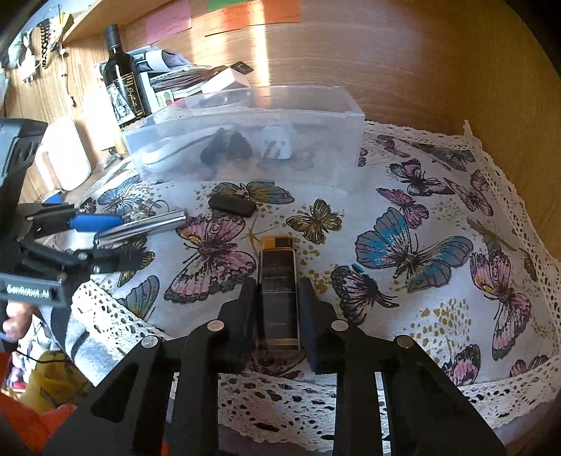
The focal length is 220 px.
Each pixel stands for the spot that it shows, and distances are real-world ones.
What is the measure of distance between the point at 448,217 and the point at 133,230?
289 millimetres

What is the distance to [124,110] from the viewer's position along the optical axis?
27.2 centimetres

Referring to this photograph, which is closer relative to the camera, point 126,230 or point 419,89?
point 126,230

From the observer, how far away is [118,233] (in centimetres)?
16.0

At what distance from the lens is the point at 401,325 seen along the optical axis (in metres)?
0.083

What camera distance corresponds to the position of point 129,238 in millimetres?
165

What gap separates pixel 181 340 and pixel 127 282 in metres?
0.096

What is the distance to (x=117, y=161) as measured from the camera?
1.118ft

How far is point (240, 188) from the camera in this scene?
0.653 feet

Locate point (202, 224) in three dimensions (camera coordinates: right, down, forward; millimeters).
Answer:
(-61, -7, 173)

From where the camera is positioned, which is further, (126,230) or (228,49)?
(228,49)

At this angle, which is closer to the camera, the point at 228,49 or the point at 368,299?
the point at 368,299

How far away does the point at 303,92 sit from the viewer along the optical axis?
0.851 ft

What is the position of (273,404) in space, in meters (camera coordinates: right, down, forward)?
(-0.001, 0.077, 0.074)

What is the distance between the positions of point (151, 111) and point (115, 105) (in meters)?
0.080

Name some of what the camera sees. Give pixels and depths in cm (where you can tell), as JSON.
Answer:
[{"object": "small black fob", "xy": [233, 205], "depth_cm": 18.2}, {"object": "white plug", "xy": [277, 142], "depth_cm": 17.3}, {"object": "white jug", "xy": [67, 154]}, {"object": "dark wine bottle", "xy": [124, 81], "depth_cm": 23.7}, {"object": "wooden wall", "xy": [386, 53]}]

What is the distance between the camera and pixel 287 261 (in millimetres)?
127
